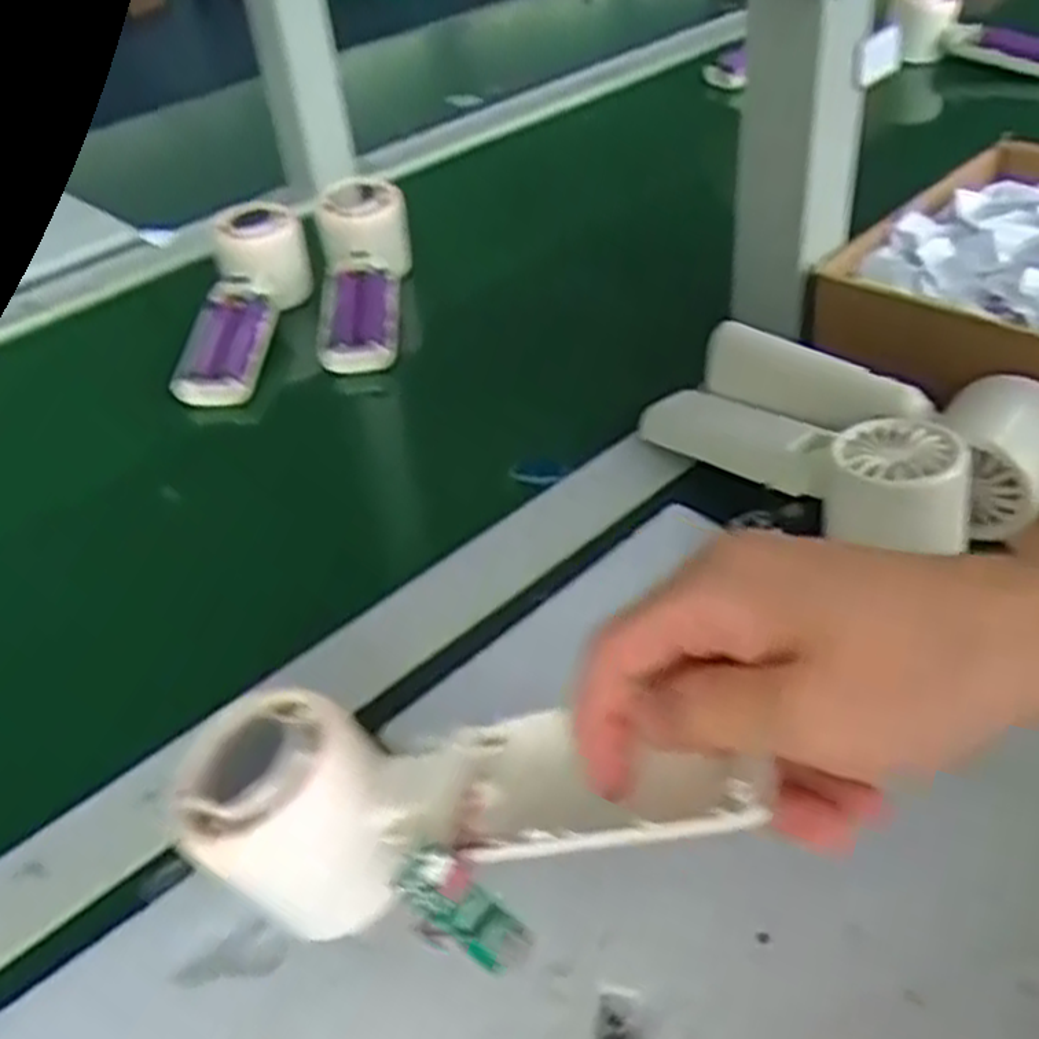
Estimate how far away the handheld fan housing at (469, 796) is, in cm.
29.3
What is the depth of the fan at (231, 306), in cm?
65.5
